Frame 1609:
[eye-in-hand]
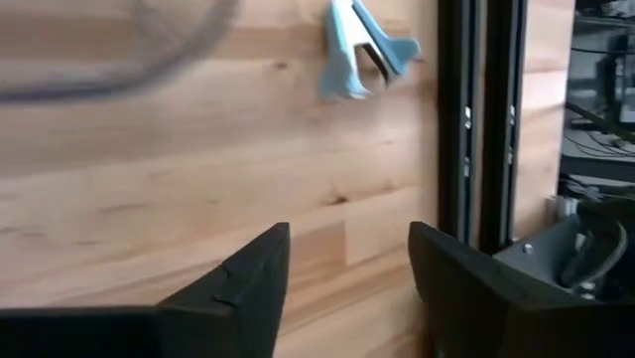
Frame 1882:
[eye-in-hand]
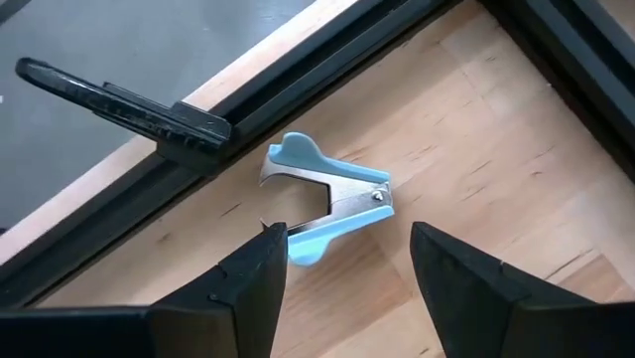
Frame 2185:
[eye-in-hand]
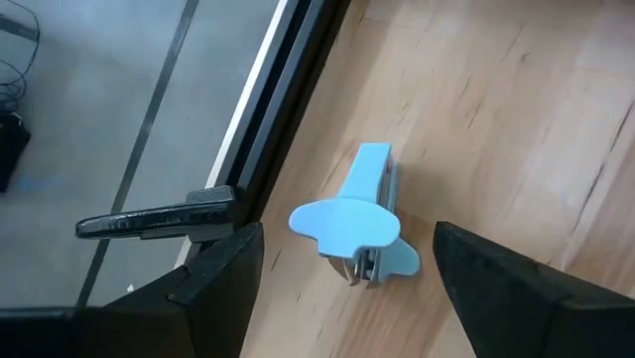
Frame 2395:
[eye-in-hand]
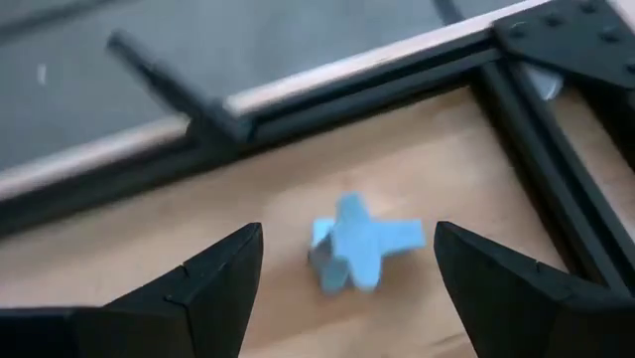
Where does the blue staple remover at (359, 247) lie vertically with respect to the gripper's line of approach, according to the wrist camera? down by 1.1 cm
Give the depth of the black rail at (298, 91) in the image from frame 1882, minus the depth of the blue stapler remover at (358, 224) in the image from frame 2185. 3.6 cm
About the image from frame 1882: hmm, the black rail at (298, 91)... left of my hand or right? left
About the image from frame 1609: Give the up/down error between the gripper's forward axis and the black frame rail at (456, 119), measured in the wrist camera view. up by 1.3 cm
